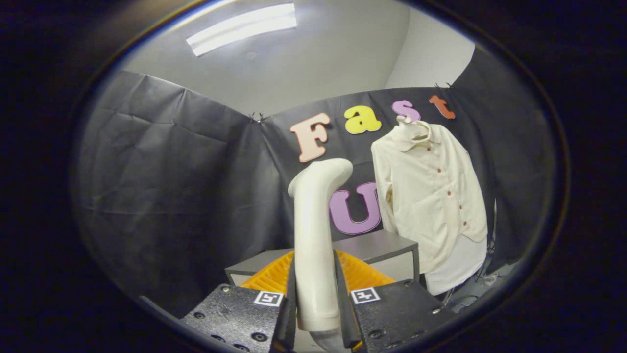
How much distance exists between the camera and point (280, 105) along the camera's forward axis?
7.303 ft

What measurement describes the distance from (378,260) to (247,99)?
8.378 feet

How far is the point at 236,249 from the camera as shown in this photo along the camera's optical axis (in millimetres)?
544

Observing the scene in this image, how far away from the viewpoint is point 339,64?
166.6 centimetres

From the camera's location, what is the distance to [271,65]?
147.2 cm

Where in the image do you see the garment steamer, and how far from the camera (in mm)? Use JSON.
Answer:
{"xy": [315, 235], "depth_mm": 128}

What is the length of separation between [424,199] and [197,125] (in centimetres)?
97.2

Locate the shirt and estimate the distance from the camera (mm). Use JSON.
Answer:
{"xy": [431, 196], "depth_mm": 440}

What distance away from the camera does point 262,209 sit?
28.98 inches

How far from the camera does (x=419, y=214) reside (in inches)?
17.01

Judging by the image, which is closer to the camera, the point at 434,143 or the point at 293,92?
the point at 434,143

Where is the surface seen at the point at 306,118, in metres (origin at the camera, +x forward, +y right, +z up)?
(1.025, -0.073, 0.506)

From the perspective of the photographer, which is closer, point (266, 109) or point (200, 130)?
point (200, 130)

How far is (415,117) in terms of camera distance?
0.872m

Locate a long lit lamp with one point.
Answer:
[242, 28]

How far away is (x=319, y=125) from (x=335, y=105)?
254 millimetres

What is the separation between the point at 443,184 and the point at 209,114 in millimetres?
1091

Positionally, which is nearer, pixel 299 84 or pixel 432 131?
pixel 432 131

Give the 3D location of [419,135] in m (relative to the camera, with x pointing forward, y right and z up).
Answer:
(0.522, 0.411, 0.220)

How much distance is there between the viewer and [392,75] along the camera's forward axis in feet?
6.141
